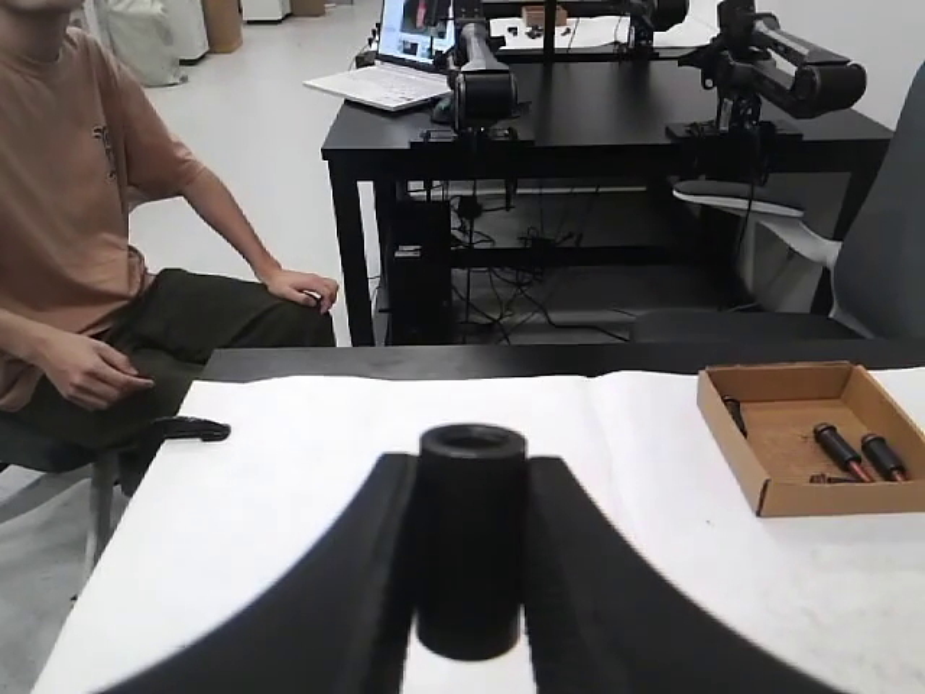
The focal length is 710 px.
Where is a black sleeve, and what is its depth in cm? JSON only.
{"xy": [470, 555], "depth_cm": 10.7}
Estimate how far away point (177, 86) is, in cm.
480.0
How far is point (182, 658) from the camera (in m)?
0.063
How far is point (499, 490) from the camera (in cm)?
10.7
